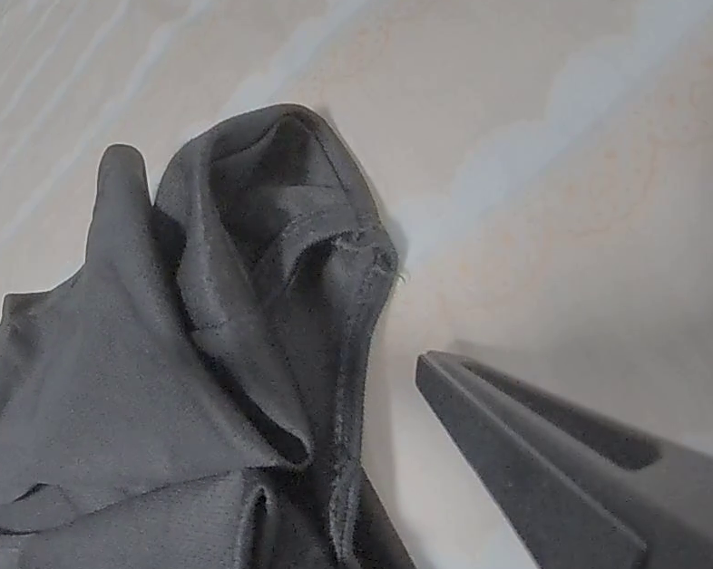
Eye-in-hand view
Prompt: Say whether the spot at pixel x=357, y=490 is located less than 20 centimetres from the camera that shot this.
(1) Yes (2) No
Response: 1

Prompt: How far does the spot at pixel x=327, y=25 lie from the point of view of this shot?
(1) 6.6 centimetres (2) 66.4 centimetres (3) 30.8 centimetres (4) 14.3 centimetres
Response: 4

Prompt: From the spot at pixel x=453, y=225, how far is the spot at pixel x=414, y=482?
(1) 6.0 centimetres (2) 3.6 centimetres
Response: 1

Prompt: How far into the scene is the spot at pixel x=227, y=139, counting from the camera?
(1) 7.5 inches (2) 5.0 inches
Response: 2

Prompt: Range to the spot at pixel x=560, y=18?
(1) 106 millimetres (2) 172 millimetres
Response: 1

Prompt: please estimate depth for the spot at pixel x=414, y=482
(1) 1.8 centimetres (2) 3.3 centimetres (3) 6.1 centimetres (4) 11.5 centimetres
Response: 4

